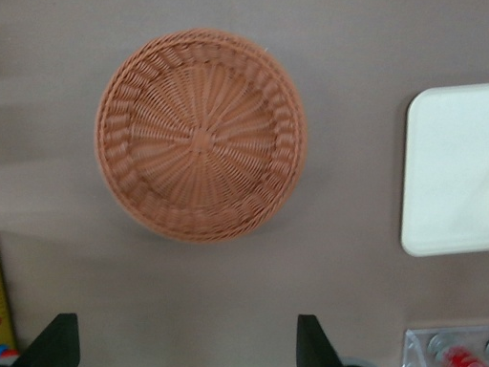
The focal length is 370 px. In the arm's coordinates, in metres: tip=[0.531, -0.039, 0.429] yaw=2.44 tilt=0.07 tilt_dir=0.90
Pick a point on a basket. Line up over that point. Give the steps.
Basket: at (201, 136)
Going straight down, the gripper lands at: (208, 170)
Offset right in the picture ≈ -0.009 m
Offset up in the picture ≈ 0.053 m
Picture right, in the arm's axes = (cos(yaw), sin(yaw)) = (cos(2.44), sin(2.44)) = (-0.764, 0.645)
Picture up, in the arm's axes = (-sin(yaw), cos(yaw)) = (-0.645, -0.764)
Move = offset right × picture right + offset up × picture up = -0.009 × (-0.764, 0.645) + 0.053 × (-0.645, -0.764) = (-0.027, -0.046) m
New position = tip + move = (0.531, -0.039) + (-0.027, -0.046) = (0.504, -0.085) m
Distance to move = √((-0.027)² + (-0.046)²) = 0.053 m
Lined up to begin with (within 0.02 m)? 0.053 ≥ 0.02, so no
